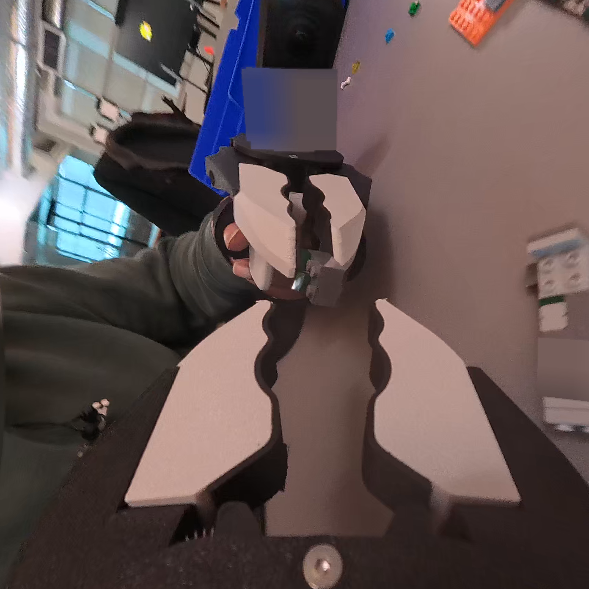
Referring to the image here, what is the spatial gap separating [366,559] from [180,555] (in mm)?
27

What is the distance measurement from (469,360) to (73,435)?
0.315 m

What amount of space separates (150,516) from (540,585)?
63 millimetres

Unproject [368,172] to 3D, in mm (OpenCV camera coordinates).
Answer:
(63, -98, 290)

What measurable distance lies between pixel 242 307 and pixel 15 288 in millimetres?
247

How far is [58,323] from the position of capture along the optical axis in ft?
1.250

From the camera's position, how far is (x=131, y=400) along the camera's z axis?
0.326m

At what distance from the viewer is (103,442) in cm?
7.3

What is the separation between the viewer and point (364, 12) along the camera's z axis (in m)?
0.397

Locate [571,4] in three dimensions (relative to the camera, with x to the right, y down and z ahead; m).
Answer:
(0.132, -0.136, 0.166)

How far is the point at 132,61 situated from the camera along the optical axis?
17.492 feet

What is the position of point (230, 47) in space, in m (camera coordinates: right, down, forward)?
(-0.096, -0.381, 0.589)

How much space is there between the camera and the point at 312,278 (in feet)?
0.454

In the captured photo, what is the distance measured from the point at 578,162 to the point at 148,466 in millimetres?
189

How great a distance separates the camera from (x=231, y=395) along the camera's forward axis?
8.3 centimetres

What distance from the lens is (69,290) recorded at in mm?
427

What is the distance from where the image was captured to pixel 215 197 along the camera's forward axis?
4.490ft
